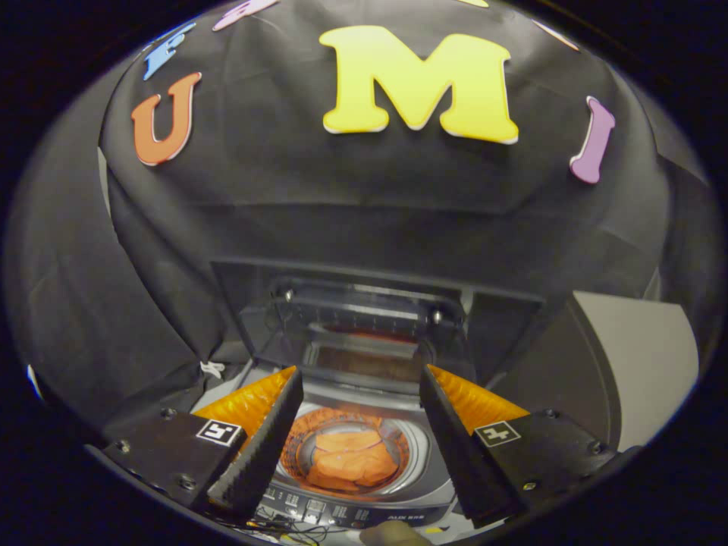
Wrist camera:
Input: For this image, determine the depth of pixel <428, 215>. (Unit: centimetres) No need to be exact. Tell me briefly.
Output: Looks like 48 centimeters.
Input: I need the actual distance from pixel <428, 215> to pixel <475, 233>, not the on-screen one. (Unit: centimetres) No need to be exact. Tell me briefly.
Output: About 12 centimeters, straight-line.
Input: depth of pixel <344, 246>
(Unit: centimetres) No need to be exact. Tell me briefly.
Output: 55 centimeters, roughly.
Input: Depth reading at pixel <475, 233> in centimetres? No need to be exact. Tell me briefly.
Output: Pixel <475, 233> sits about 49 centimeters away.
